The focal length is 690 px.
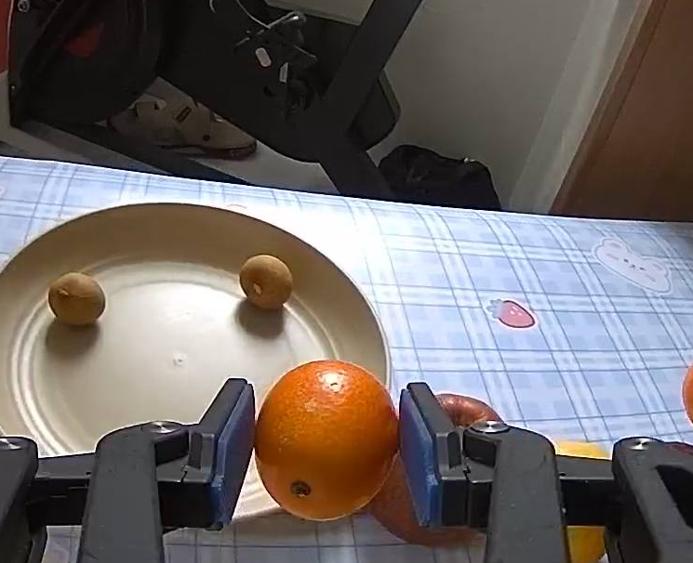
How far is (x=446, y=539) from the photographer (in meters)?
0.282

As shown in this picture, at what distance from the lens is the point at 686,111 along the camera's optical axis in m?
0.572

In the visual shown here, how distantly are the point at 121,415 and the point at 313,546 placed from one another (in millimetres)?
102

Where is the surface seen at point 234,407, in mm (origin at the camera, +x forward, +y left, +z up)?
(134, 22, -25)

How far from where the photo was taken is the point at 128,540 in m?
0.072

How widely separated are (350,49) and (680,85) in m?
0.536

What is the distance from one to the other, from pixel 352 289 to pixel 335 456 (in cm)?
22.1

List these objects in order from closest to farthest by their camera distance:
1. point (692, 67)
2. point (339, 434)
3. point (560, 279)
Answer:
point (339, 434) → point (560, 279) → point (692, 67)

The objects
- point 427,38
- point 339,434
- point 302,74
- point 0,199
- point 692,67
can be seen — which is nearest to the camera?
point 339,434

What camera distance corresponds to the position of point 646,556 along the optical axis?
0.075m

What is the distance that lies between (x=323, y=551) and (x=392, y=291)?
175 mm

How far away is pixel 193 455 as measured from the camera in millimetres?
108

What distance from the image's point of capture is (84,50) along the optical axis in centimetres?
108.6

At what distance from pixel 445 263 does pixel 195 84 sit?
80.8cm

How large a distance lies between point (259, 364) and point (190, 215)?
97 mm

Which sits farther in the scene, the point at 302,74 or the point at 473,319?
the point at 302,74

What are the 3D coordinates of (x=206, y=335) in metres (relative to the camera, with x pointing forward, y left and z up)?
(0.343, 0.070, -0.028)

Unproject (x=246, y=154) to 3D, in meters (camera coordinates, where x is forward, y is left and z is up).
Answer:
(1.317, 0.194, 0.244)

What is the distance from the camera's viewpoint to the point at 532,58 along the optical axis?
1189 mm

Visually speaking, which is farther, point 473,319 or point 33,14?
point 33,14

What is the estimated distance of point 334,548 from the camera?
10.99 inches

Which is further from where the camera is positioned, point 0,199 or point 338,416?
point 0,199

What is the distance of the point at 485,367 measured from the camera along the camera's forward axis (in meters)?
0.380
